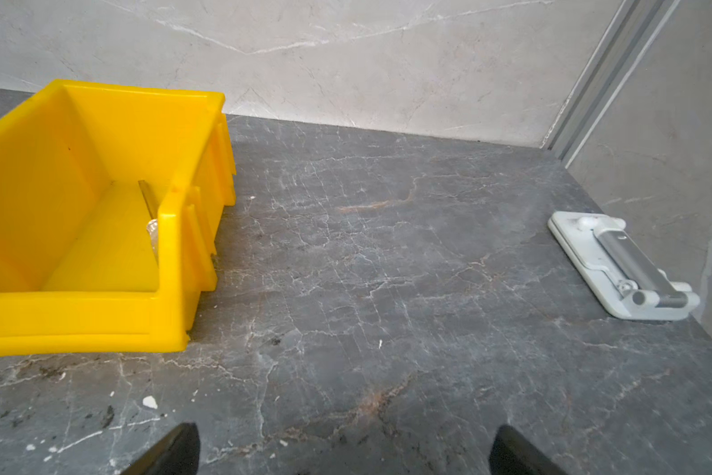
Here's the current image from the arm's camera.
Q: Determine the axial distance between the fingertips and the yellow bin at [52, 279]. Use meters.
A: Roughly 0.112 m.
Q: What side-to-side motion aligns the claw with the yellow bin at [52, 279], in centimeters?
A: 20.5 cm left, approximately.
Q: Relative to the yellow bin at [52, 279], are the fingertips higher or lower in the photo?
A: The fingertips are lower in the photo.
